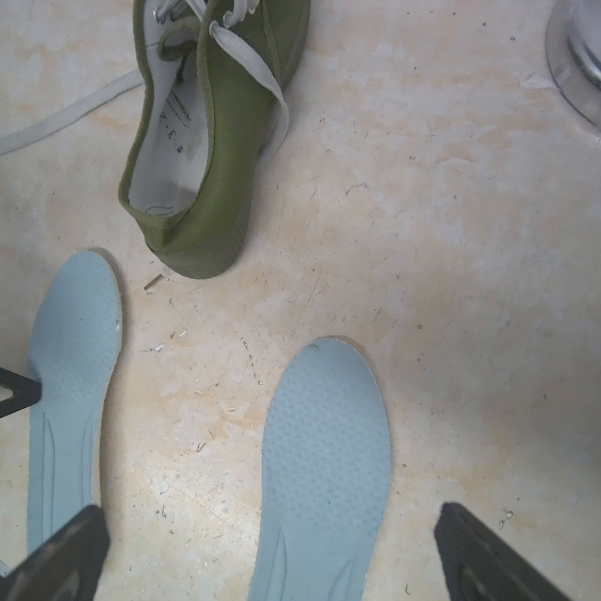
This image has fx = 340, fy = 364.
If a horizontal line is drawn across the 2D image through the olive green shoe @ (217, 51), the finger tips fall below it.
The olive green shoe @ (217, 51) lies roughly 22.6 cm from the fingertips.
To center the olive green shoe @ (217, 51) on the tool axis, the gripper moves 3.6 cm left and 12.8 cm up.
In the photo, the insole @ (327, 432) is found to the right of the gripper.
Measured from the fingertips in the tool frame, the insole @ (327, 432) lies 3.4 cm right, 7.7 cm down and 10.4 cm forward.
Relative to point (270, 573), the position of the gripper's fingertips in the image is higher.
